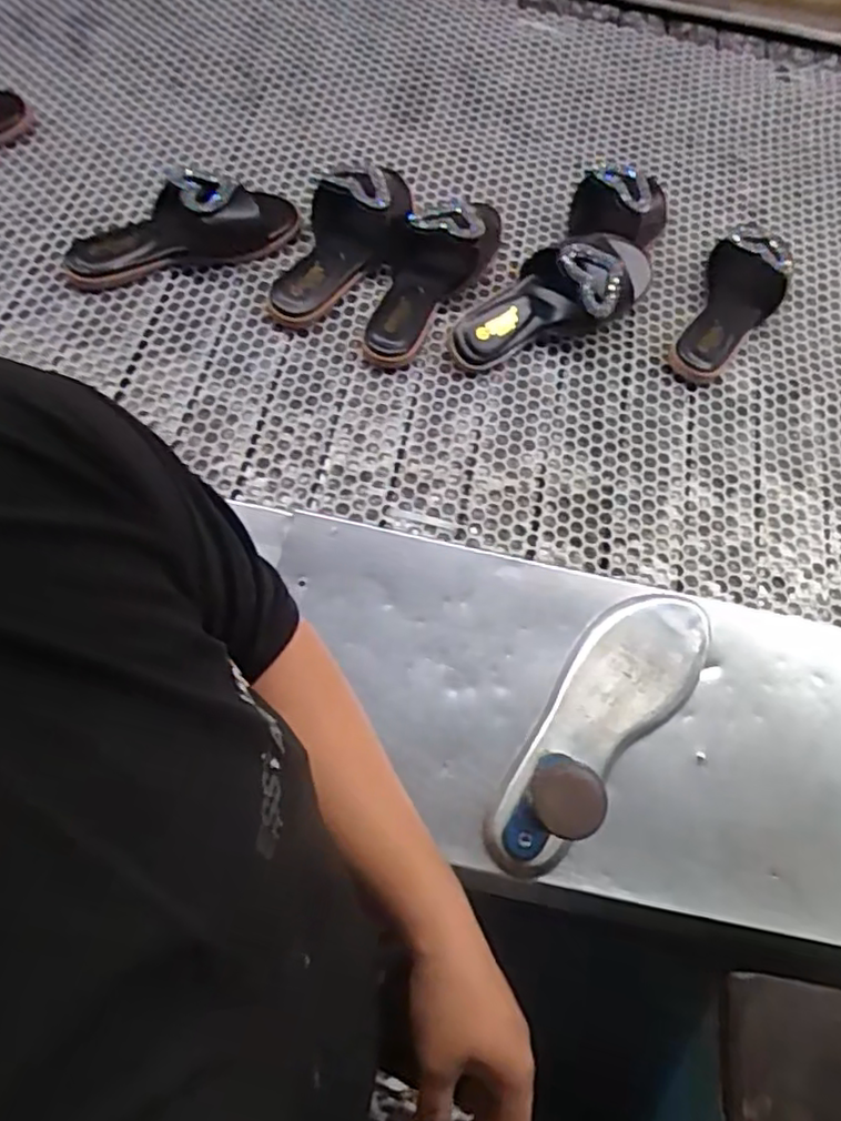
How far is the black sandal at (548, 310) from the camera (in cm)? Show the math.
Edges: (450, 336), (650, 264)
Real size ~ 21.4 cm
Apparent size = sqrt((650 - 450)**2 + (336 - 264)**2) = 213 px
Focal length ~ 740 px
Depth = focal length * real size / apparent size = 740 * 21.4 / 213 = 74.3 cm
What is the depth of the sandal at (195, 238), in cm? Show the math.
Edges: (62, 261), (300, 215)
Real size ~ 24.1 cm
Apparent size = sqrt((300 - 62)**2 + (261 - 215)**2) = 242 px
Depth = focal length * real size / apparent size = 740 * 24.1 / 242 = 73.7 cm
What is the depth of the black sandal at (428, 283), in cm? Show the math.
Edges: (489, 205), (365, 358)
Real size ~ 20.1 cm
Apparent size = sqrt((489 - 365)**2 + (358 - 205)**2) = 197 px
Depth = focal length * real size / apparent size = 740 * 20.1 / 197 = 75.5 cm
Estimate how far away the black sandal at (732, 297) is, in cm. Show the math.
Edges: (757, 230), (695, 383)
Real size ~ 17.4 cm
Apparent size = sqrt((757 - 695)**2 + (383 - 230)**2) = 165 px
Depth = focal length * real size / apparent size = 740 * 17.4 / 165 = 78.0 cm
